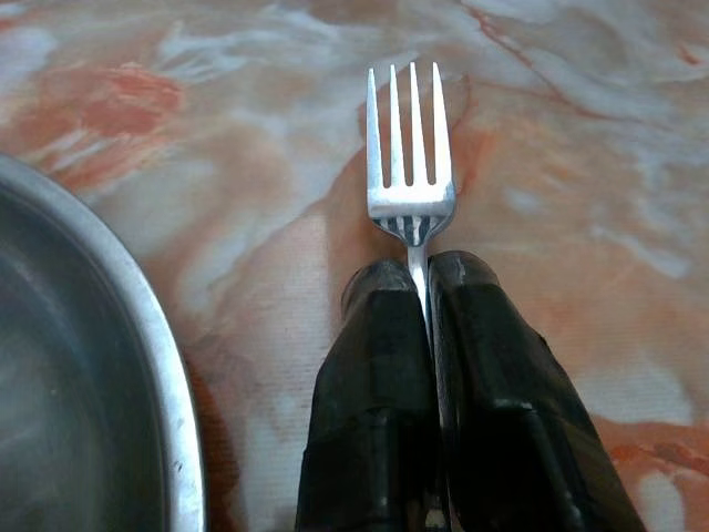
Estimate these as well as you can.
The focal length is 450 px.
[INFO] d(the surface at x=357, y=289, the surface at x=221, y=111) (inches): 4.1
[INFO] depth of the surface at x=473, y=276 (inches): 3.4
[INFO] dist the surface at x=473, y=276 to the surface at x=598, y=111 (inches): 5.8
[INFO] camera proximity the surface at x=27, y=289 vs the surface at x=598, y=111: surface at x=27, y=289
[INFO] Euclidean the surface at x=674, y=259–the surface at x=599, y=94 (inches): 3.6
